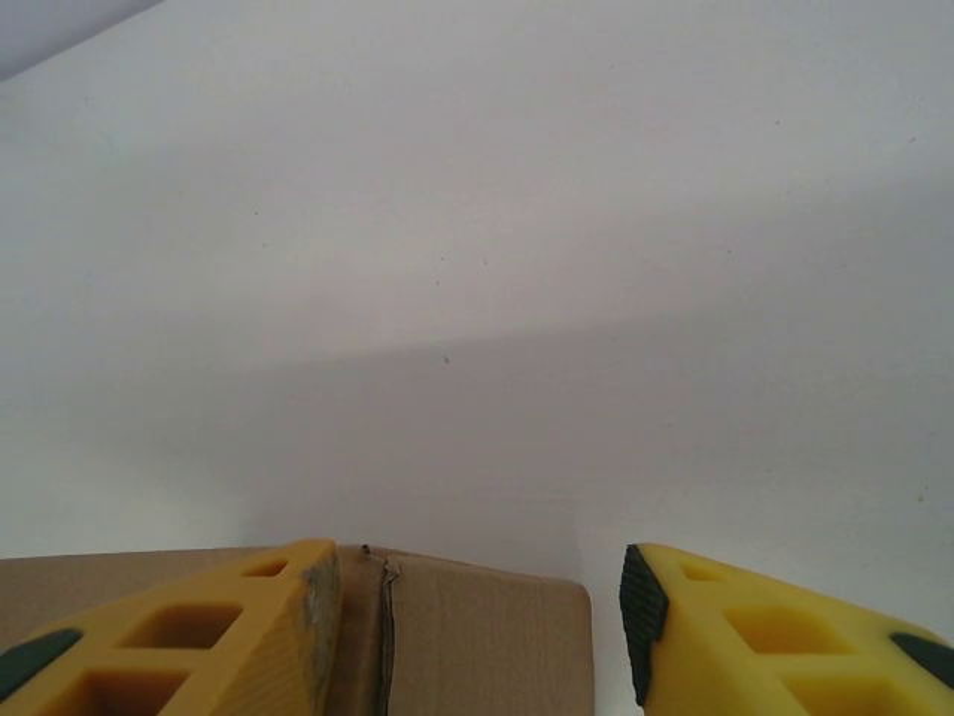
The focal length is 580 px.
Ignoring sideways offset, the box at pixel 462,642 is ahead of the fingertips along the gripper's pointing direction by 9 mm.
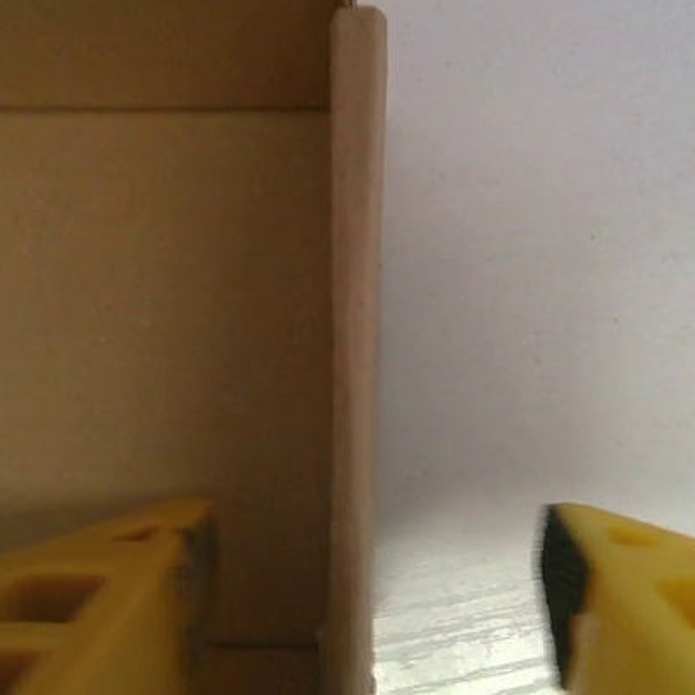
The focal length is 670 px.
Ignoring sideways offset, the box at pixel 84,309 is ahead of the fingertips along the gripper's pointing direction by 38 mm.
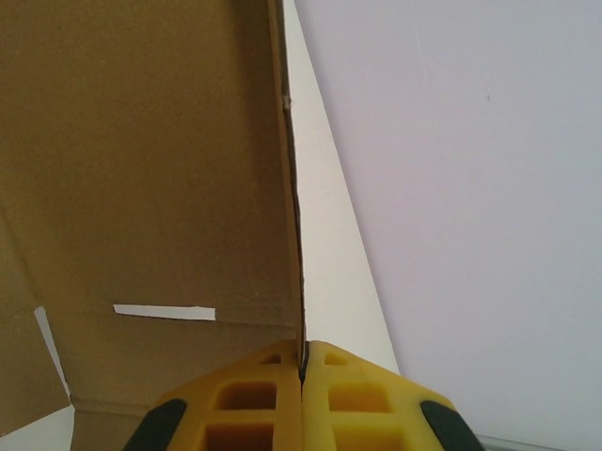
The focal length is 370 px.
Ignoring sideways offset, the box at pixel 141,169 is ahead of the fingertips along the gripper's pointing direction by 56 mm.
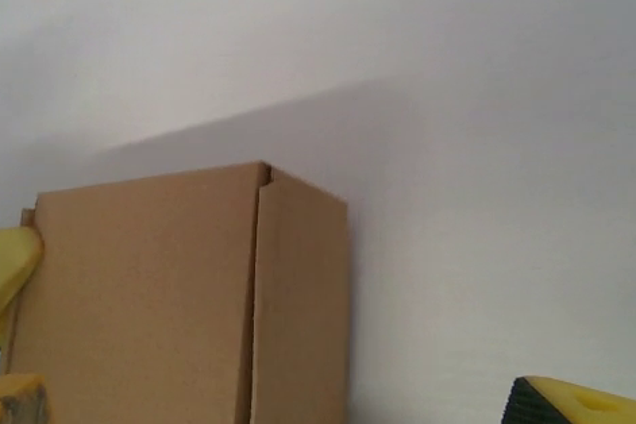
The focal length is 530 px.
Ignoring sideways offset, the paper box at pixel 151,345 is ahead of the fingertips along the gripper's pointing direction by 61 mm.
